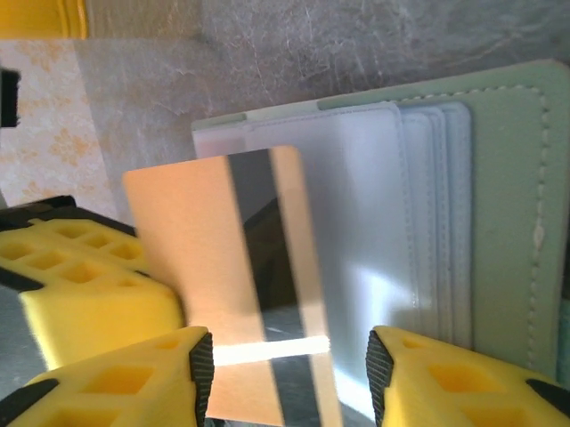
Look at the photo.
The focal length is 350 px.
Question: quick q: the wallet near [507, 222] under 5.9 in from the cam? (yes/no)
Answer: Yes

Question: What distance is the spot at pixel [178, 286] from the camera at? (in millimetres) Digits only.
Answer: 106

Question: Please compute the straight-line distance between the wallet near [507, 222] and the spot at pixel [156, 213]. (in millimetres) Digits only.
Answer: 88

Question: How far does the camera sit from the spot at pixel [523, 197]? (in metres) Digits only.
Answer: 0.062

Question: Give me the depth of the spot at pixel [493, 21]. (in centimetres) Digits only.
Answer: 6.0

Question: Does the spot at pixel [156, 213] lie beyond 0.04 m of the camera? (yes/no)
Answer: Yes

